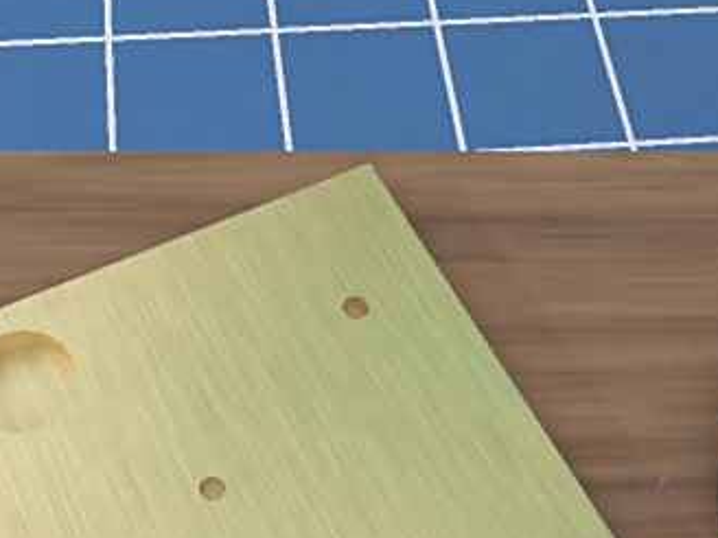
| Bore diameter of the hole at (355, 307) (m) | 0.007 m |
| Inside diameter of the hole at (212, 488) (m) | 0.007 m |
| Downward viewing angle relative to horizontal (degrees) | 58 deg |
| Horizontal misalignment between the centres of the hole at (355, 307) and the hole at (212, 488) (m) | 0.065 m |
